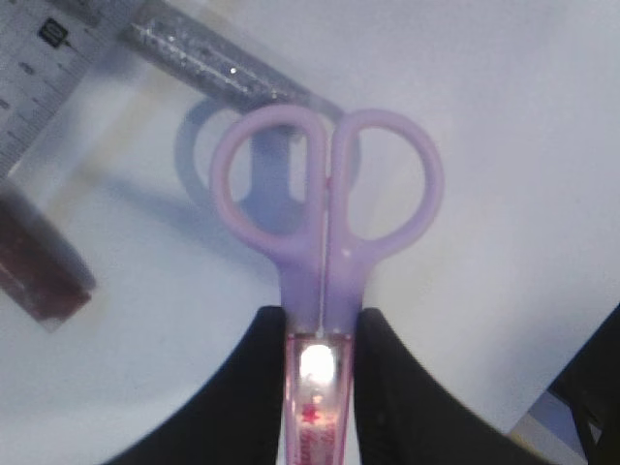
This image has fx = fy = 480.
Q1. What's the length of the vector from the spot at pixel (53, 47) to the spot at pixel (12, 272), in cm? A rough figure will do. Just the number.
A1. 6

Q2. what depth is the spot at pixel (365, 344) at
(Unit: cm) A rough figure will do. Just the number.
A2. 10

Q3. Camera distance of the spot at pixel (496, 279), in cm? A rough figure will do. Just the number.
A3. 16

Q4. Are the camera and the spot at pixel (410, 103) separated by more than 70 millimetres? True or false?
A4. true

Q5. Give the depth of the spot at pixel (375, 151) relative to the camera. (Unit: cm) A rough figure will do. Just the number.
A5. 14

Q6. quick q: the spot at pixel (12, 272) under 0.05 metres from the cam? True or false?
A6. false

